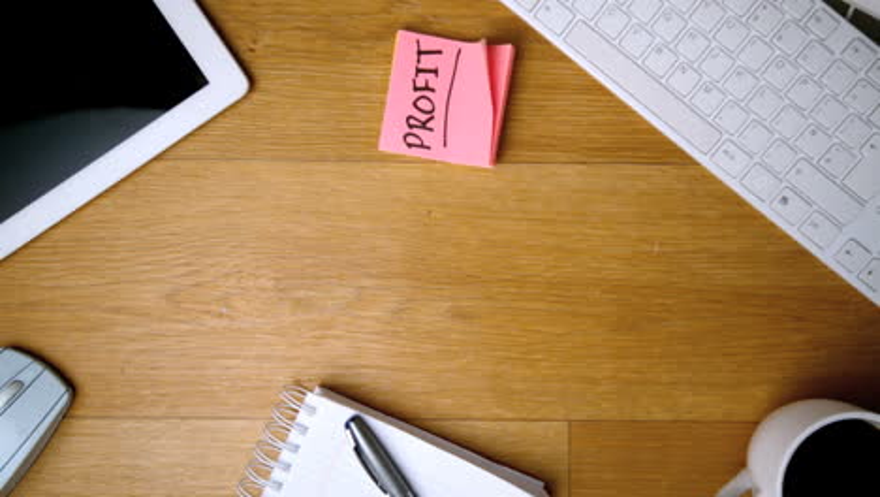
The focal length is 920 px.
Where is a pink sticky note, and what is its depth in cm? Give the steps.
Pixel: (446, 98)
Endpoints: (420, 155), (476, 42)
Span in pixels = √((476 − 420)² + (155 − 42)²) = 126 px
Real span ≈ 7.8 cm
Distance = focal length × real span / span in pixels = 920 × 7.8 / 126 = 57.0 cm
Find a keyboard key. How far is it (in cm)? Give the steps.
Pixel: (644, 87)
Endpoints: (572, 29), (713, 145)
Span in pixels = √((713 − 572)² + (145 − 29)²) = 183 px
Real span ≈ 11.0 cm
Distance = focal length × real span / span in pixels = 920 × 11.0 / 183 = 55.3 cm
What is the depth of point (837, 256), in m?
0.545
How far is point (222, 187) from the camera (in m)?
0.580
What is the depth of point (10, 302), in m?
0.582
